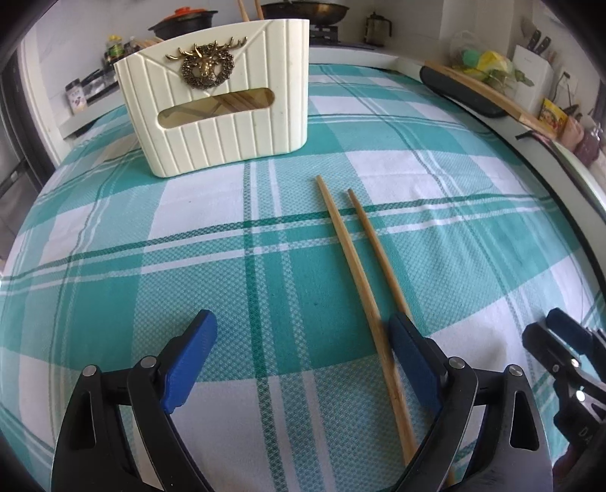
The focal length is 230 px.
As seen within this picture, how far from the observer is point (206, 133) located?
0.164 m

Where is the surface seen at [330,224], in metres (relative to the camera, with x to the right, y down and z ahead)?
(0.020, -0.018, 0.154)

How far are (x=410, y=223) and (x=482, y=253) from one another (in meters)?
0.066

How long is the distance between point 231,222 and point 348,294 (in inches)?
3.55

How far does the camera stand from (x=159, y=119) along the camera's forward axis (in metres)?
0.142

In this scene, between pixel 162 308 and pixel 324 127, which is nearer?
pixel 162 308

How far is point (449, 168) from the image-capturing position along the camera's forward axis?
0.663ft

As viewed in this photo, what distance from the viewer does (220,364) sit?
0.101 m

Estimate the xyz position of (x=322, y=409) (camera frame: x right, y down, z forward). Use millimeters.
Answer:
(10, 73, 89)

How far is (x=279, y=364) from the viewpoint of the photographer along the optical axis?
0.102m

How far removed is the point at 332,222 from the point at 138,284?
13.7 centimetres

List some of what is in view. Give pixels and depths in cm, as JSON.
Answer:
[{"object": "cream ribbed utensil holder", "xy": [216, 102], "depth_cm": 14.5}, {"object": "green-and-white checked tablecloth", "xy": [265, 265], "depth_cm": 13.6}]

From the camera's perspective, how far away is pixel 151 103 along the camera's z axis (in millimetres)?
126

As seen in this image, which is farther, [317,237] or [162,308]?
[317,237]

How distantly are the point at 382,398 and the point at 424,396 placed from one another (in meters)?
0.032

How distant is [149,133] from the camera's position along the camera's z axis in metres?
0.146

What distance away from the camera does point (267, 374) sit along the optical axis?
99 mm

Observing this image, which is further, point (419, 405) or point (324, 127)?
point (324, 127)
